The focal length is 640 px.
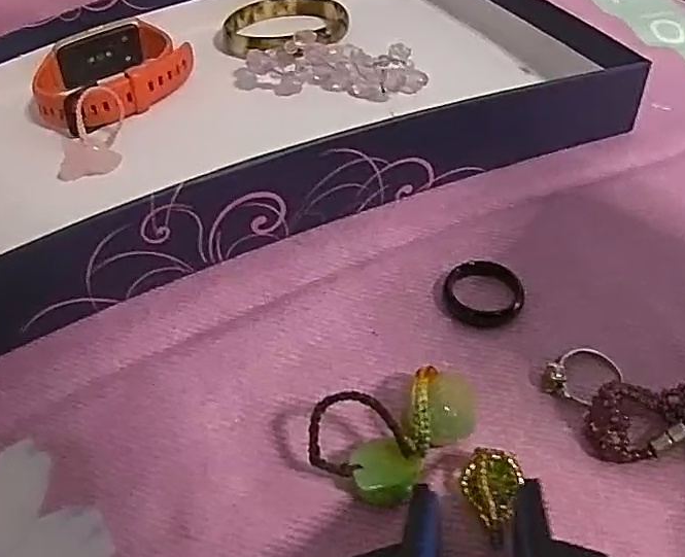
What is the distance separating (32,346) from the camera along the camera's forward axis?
16.8cm

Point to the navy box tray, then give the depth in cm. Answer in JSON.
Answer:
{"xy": [221, 220], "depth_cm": 17.6}

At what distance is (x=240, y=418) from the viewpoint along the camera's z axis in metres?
0.148

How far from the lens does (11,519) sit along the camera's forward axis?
0.427 ft

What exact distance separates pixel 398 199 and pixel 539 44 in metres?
0.124

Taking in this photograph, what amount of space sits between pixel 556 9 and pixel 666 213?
11.4 cm

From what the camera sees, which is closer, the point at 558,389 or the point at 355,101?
the point at 558,389

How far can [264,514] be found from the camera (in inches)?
5.11

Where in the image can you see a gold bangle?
(283, 20)

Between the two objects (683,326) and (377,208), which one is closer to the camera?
(683,326)

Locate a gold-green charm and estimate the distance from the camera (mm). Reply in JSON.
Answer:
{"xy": [489, 485], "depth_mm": 127}

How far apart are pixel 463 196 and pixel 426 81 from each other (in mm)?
79

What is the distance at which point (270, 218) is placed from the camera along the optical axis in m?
0.183

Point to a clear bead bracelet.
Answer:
[334, 72]

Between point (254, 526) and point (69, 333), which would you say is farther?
point (69, 333)

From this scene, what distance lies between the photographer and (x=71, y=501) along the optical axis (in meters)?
0.134

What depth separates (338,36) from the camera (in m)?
0.286

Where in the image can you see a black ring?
(484, 292)

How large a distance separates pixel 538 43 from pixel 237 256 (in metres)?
0.173

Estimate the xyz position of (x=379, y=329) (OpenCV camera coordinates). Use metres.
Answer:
(0.010, 0.013, 0.165)

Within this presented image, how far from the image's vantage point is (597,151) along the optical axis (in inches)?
8.65

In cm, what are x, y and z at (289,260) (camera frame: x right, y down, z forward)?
(-1.5, -0.5, 18.5)

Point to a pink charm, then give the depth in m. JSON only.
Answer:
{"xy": [88, 159], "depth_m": 0.222}
